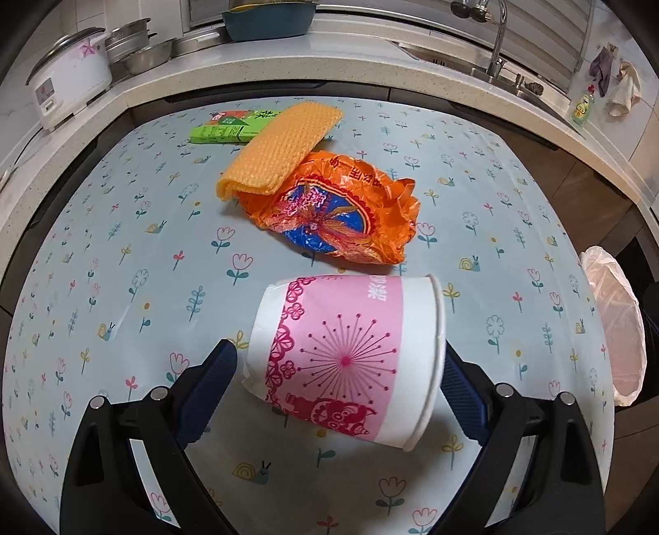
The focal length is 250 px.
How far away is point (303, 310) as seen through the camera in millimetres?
111

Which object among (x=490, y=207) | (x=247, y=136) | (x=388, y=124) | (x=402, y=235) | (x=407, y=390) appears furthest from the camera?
(x=388, y=124)

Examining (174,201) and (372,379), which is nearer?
(372,379)

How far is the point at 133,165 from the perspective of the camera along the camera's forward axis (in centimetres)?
24.0

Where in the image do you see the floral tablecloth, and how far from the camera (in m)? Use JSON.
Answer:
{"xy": [124, 247], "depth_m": 0.166}

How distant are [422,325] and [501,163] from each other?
30.1 centimetres

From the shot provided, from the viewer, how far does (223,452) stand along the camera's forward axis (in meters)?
0.098

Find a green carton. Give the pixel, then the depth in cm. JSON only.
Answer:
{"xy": [222, 127], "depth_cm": 23.9}

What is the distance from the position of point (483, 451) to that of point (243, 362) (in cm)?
12.2

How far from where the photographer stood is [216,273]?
157 mm

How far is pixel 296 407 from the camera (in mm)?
98

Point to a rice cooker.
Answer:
(69, 82)

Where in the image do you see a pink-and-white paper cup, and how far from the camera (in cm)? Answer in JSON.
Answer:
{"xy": [346, 358], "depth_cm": 9.8}

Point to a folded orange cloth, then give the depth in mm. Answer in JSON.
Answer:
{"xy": [280, 147], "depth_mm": 165}

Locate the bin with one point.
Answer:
[613, 329]

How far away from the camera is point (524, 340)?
13.6cm

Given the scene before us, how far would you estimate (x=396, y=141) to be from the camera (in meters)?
0.258

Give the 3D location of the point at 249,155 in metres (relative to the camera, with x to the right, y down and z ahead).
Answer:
(-0.057, -0.079, 0.161)

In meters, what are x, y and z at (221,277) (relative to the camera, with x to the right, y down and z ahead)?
(-0.071, 0.007, 0.155)

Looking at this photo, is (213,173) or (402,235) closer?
(402,235)

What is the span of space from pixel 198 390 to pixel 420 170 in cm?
24.9

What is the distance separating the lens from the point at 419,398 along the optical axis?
8.8 centimetres

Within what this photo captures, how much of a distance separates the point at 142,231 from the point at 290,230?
0.458ft
